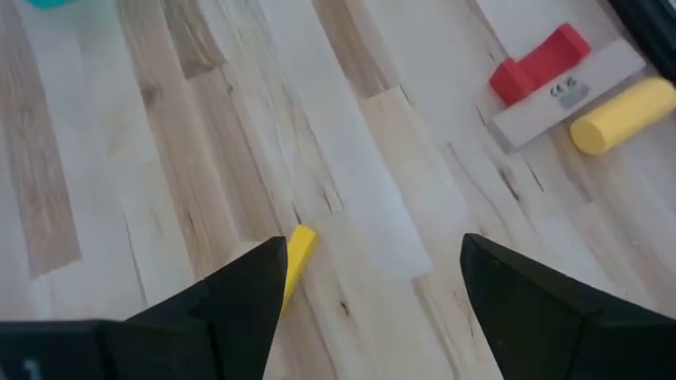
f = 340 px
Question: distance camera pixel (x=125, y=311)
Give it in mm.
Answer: Depth: 271 millimetres.

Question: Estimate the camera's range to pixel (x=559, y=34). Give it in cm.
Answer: 25.7 centimetres.

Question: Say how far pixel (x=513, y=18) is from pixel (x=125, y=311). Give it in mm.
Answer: About 403 millimetres, straight-line.

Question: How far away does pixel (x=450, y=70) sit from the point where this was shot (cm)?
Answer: The camera is 28.8 centimetres from pixel (x=450, y=70).

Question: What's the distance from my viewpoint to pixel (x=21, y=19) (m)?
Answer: Looks like 0.340 metres.

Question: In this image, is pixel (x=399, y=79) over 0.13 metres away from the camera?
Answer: Yes

